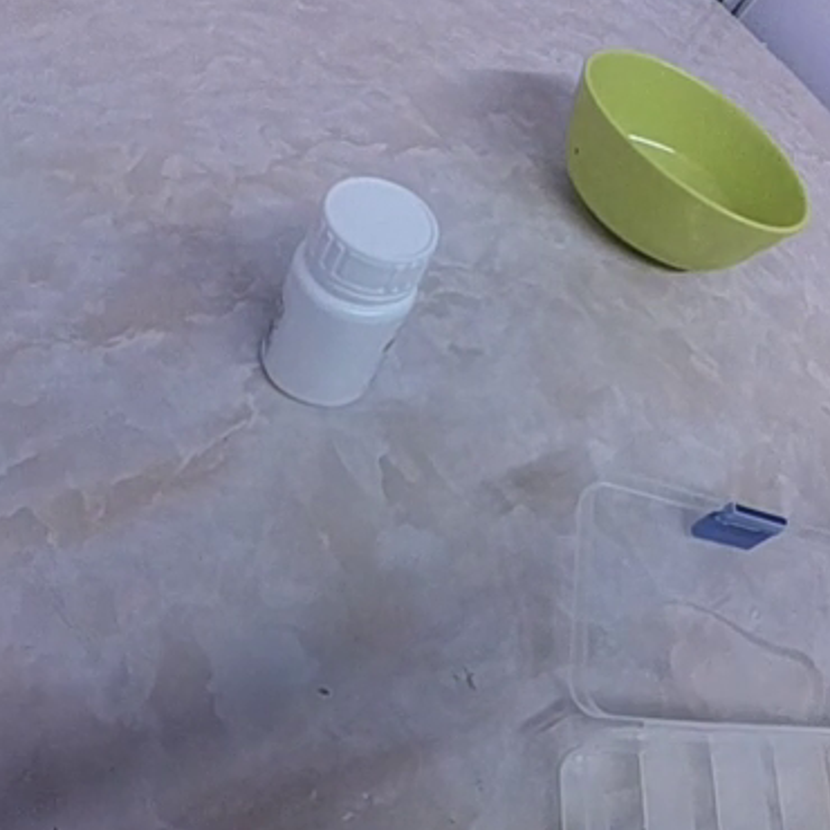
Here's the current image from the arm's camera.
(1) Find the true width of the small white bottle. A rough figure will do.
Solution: 3 cm.
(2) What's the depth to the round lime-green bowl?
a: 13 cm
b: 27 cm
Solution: b
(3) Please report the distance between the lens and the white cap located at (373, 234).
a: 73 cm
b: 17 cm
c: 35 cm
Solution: b
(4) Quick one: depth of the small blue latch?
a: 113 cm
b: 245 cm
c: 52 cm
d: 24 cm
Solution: d
